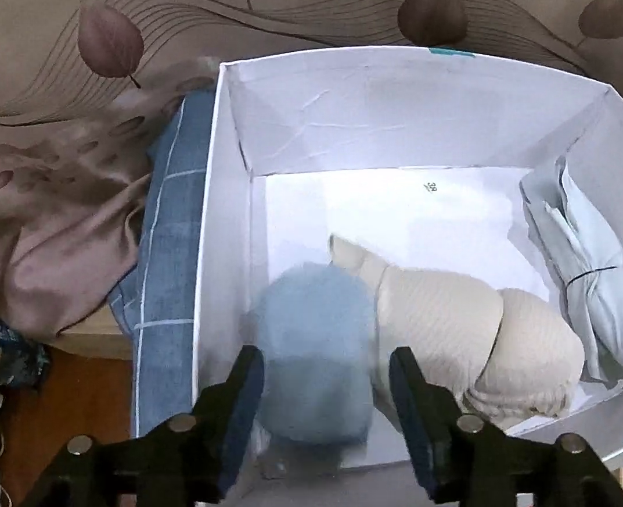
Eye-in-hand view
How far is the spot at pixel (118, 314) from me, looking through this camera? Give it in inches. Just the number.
18
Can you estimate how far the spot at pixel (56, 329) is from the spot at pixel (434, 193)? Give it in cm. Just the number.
57
